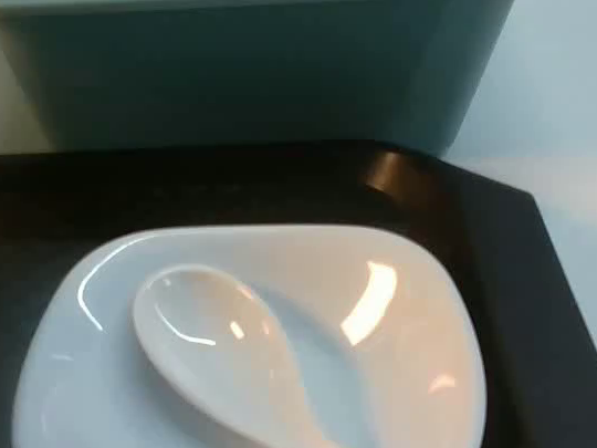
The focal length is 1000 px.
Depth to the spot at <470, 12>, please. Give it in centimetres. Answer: 36.3cm
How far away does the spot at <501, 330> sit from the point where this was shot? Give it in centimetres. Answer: 30.6cm
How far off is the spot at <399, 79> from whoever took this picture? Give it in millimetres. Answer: 386mm
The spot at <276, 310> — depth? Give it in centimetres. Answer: 31.1cm
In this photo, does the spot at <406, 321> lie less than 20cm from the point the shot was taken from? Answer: no
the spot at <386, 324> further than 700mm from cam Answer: no
